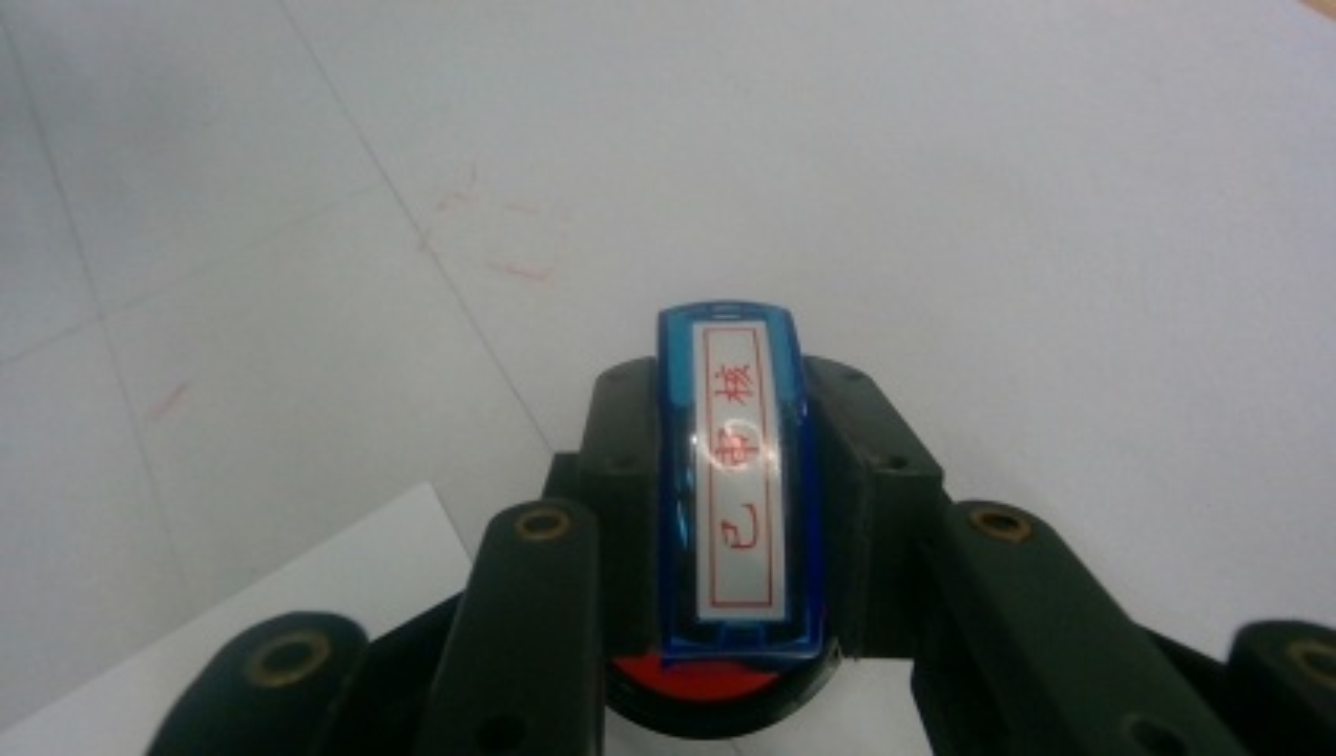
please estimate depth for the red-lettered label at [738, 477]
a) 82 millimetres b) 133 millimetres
a
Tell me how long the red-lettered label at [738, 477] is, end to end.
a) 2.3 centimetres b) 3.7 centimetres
b
